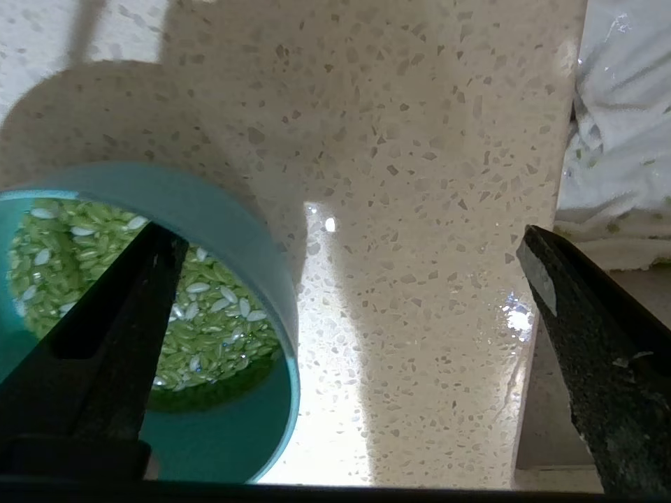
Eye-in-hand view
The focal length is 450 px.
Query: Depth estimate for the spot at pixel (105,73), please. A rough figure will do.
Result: 0.14 m
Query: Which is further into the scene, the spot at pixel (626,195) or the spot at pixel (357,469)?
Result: the spot at pixel (626,195)
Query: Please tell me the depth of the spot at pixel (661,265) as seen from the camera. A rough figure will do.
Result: 0.37 m
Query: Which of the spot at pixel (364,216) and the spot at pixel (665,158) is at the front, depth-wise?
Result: the spot at pixel (364,216)
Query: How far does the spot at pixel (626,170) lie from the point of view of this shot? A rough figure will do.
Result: 0.34 m
